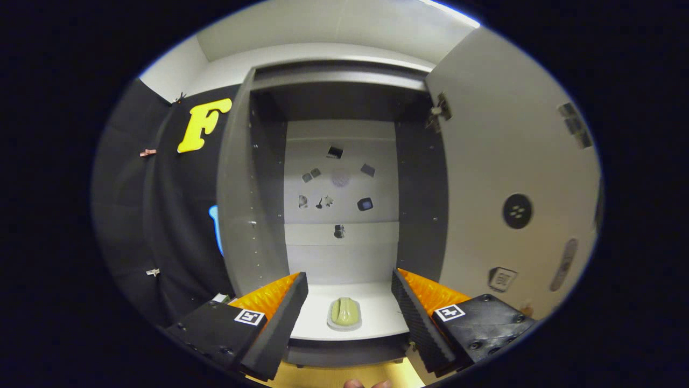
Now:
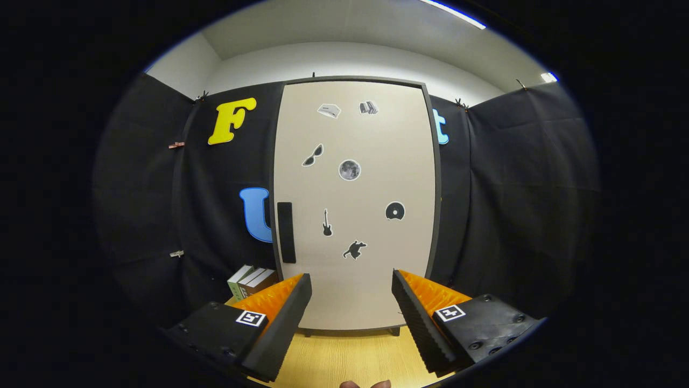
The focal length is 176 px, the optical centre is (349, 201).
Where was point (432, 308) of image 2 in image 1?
on the gripper
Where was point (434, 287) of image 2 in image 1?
on the gripper
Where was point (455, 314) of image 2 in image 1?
on the gripper
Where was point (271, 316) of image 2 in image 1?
on the gripper
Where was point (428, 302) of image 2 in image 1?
on the gripper
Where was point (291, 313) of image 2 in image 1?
on the gripper
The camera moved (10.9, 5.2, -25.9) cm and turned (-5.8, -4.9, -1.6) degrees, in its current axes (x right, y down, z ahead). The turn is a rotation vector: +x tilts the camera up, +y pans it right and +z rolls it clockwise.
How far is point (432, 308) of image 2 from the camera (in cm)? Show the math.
In image 1: it moves with the camera, so can't triangulate
Depth ≈ 7.6 cm
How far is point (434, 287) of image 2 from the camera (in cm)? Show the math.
In image 1: it moves with the camera, so can't triangulate
Depth ≈ 9.9 cm
